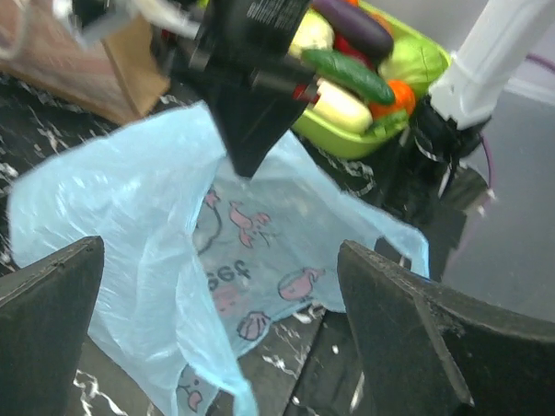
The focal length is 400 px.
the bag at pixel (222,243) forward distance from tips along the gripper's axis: 206 millimetres
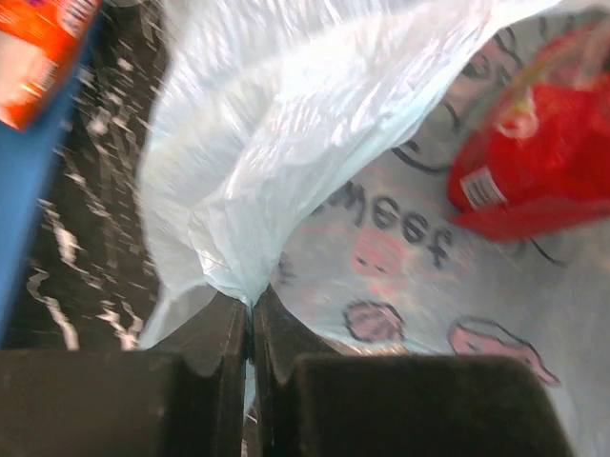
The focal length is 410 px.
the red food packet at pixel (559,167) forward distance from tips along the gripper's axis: 60 millimetres
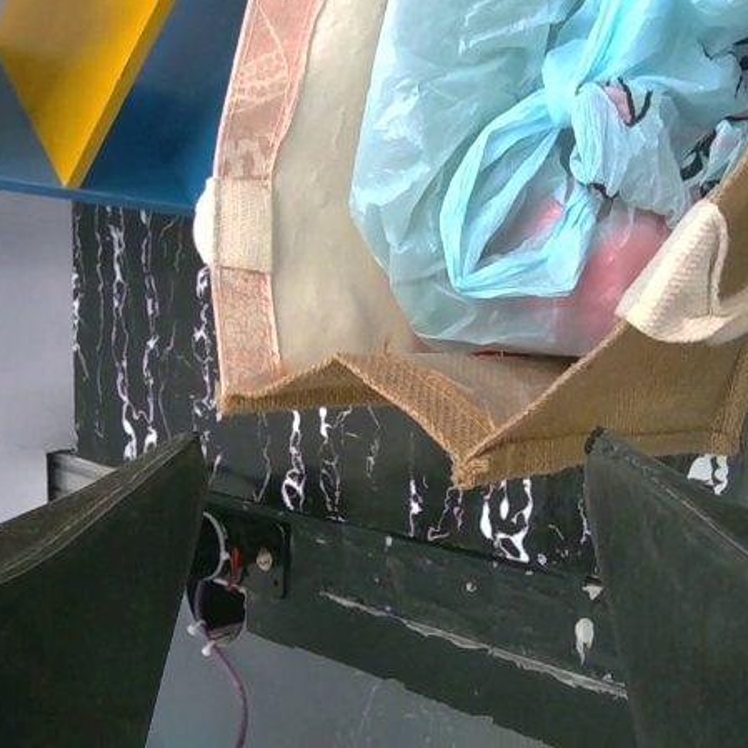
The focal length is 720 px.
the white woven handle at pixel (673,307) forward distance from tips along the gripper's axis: 49 millimetres
